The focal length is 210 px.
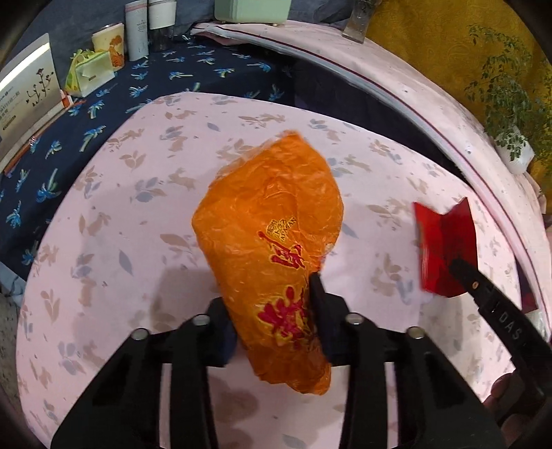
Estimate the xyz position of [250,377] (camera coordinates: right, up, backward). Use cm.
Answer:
(-1.5, -8.7, -9.7)

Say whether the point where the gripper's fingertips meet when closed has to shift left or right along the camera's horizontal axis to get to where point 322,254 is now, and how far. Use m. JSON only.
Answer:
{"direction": "right", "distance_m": 0.027}

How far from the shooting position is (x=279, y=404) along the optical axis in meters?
0.09

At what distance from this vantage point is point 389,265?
0.14m

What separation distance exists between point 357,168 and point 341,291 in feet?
0.39

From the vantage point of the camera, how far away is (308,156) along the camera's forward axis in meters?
0.11

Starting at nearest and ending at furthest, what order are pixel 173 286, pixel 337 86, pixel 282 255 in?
pixel 282 255 < pixel 173 286 < pixel 337 86

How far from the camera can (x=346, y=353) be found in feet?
0.21

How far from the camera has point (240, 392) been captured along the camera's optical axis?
9.2cm

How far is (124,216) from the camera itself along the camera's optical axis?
0.443 feet

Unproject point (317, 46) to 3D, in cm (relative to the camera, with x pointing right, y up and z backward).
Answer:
(7.8, 33.9, -29.5)

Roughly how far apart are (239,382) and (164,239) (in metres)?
0.10

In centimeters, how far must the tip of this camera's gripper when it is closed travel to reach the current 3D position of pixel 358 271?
5.6

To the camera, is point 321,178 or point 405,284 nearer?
point 321,178

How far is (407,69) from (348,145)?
0.69 metres

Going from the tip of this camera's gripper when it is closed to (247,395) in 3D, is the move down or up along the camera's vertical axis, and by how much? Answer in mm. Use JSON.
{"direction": "down", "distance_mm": 63}

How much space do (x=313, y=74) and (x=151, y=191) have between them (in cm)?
44.1

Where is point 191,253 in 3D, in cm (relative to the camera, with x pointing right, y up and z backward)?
(-5.6, -1.9, -13.1)

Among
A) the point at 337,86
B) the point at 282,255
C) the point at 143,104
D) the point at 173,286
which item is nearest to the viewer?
the point at 282,255

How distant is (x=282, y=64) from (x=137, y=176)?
16.47 inches

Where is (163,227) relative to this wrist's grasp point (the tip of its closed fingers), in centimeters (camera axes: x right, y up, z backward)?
(-8.1, 3.3, -0.6)

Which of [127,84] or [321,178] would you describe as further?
[127,84]

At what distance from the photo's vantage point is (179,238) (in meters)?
0.14

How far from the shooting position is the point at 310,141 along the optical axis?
20.1 cm

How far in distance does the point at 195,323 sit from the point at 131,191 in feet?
0.44

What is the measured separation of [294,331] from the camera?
0.277ft

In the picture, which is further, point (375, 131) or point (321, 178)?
point (375, 131)
